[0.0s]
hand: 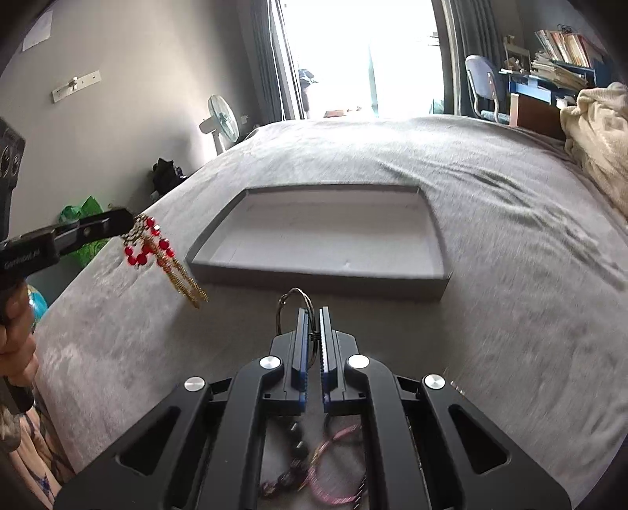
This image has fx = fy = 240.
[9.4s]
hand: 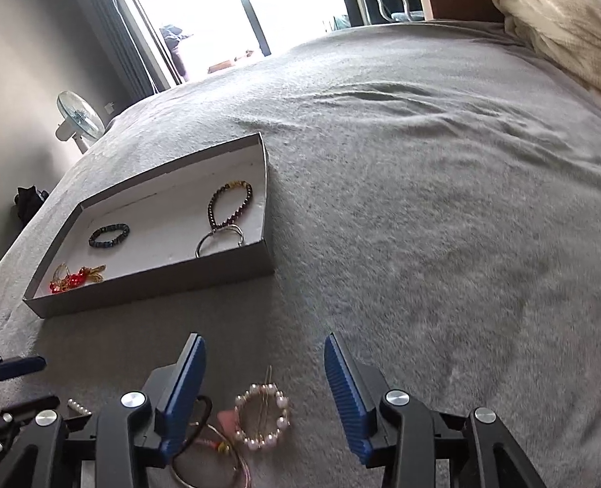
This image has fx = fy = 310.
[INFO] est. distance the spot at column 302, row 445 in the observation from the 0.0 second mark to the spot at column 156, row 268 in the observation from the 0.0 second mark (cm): 32
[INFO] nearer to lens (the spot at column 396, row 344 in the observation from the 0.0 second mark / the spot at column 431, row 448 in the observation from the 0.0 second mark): spot at column 431, row 448 in the observation from the 0.0 second mark
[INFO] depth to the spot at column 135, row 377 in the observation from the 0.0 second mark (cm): 18
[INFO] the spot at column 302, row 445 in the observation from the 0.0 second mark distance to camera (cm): 13
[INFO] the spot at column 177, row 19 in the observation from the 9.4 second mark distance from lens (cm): 218
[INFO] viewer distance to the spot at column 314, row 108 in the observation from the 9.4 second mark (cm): 44
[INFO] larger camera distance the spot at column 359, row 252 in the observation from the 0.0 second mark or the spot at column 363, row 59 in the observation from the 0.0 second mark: spot at column 363, row 59 in the observation from the 0.0 second mark
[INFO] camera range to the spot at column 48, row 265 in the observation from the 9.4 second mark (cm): 29
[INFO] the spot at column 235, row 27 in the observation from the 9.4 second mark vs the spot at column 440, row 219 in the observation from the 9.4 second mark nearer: spot at column 440, row 219 in the observation from the 9.4 second mark
